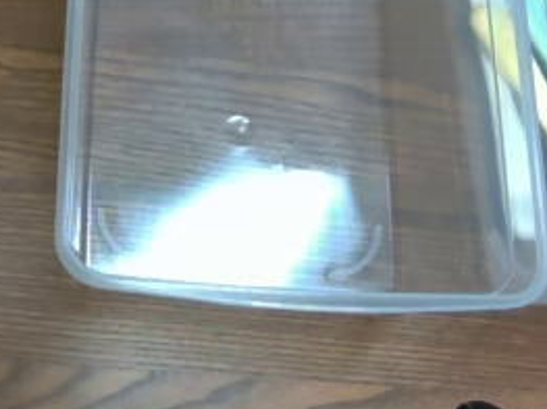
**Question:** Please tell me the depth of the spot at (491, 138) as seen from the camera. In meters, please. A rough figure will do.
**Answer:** 0.40 m

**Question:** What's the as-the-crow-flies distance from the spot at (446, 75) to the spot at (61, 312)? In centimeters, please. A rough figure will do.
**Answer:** 25 cm

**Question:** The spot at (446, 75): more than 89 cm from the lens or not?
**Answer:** no

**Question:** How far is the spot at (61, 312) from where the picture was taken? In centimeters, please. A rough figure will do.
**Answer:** 31 cm

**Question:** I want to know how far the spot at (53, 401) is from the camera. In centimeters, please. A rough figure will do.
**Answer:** 30 cm

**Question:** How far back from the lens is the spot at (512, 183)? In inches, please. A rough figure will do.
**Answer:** 16 in

